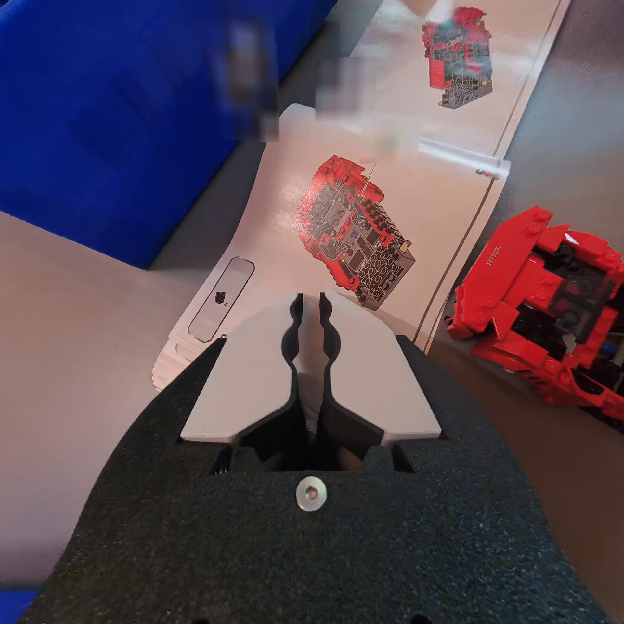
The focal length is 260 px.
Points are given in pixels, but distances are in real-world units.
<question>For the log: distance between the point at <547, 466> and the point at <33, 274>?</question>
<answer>311 mm</answer>
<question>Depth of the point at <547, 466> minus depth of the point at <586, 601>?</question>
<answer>75 mm</answer>
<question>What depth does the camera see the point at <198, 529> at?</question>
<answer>45 mm</answer>
